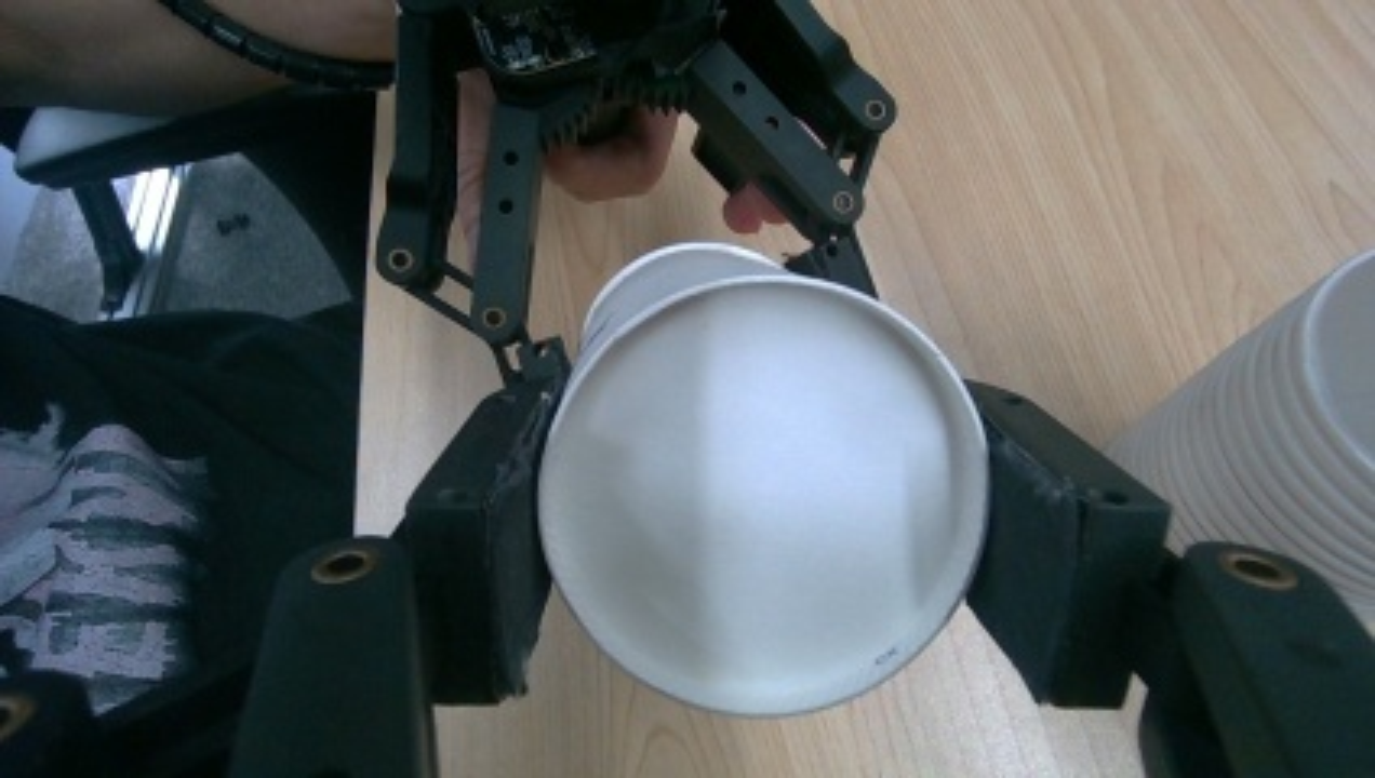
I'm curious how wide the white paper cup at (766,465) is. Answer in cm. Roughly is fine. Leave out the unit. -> 5
